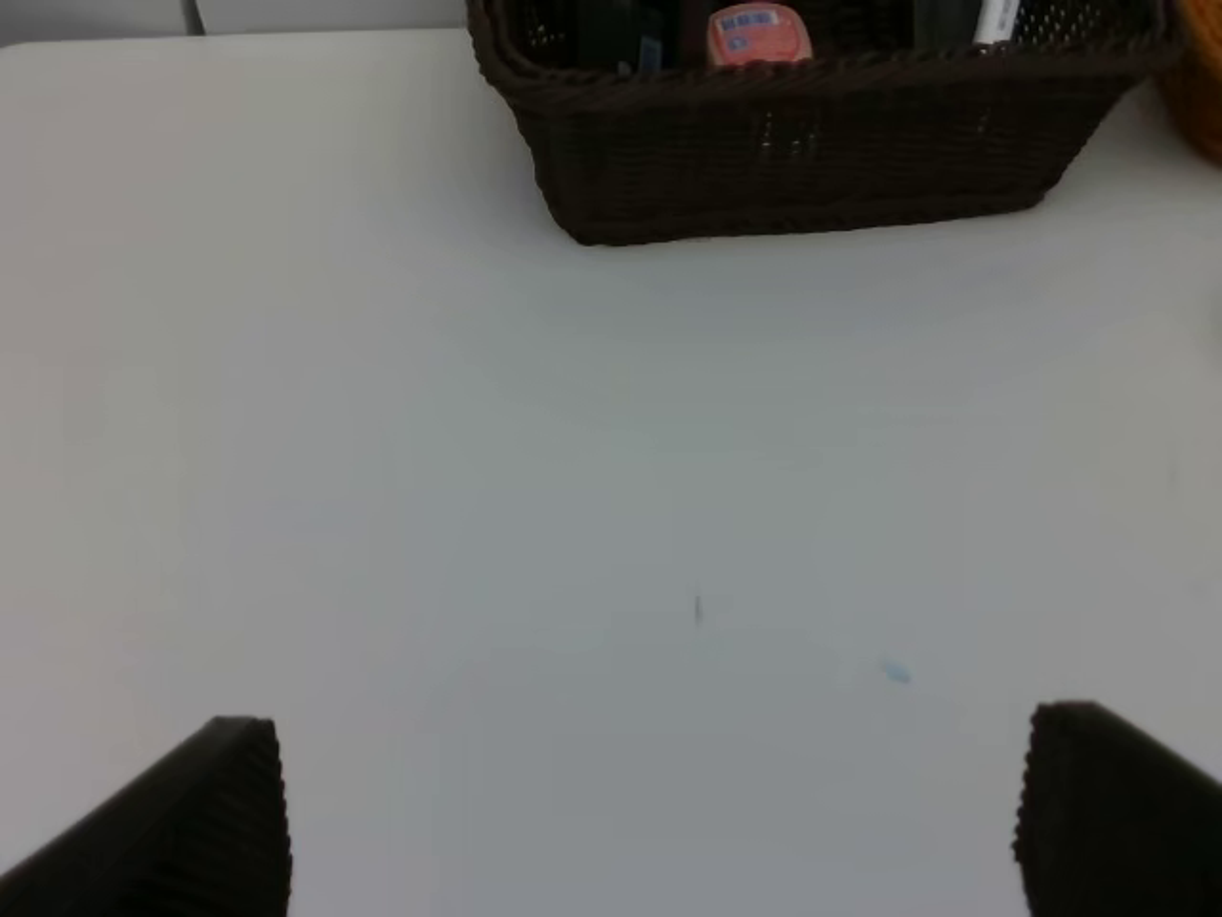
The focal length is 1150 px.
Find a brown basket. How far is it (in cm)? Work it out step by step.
Position in the image: (802, 144)
Opposite edges: (518, 122), (1098, 122)
Size in the image = 1098 - 518 = 580 px
Physical size ~ 17.7 cm
Distance = focal length * physical size / size in the image = 1150 * 17.7 / 580 = 35.1 cm
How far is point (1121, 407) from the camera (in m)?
0.35
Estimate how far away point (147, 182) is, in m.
0.40
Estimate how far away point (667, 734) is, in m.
0.28
